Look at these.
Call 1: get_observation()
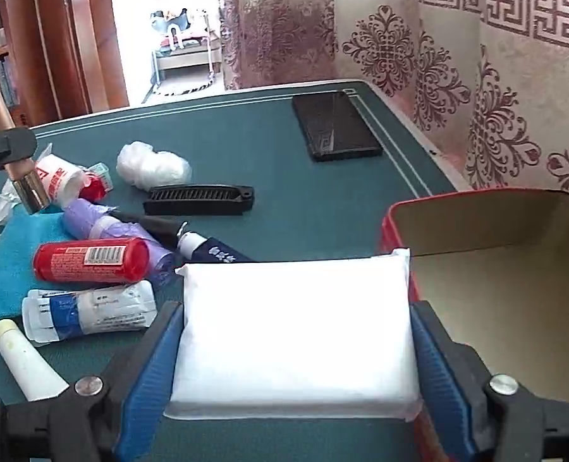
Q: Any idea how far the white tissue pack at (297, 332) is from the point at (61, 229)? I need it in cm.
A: I'd say 27.2 cm.
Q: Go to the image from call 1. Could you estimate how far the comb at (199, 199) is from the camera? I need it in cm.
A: Roughly 33.8 cm.
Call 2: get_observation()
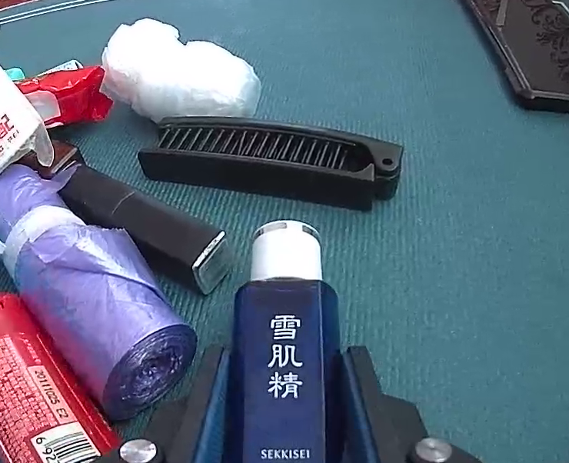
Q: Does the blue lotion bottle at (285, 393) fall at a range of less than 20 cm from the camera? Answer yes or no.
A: Yes.
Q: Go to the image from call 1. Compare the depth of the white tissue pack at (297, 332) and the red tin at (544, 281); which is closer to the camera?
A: The nearer one is the white tissue pack.
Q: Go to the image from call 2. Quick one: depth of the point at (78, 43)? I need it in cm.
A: Roughly 29.6 cm.
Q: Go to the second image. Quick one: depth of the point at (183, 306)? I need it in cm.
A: Approximately 14.9 cm.
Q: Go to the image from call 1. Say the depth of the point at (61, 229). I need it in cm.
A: The point at (61, 229) sits about 29.5 cm away.
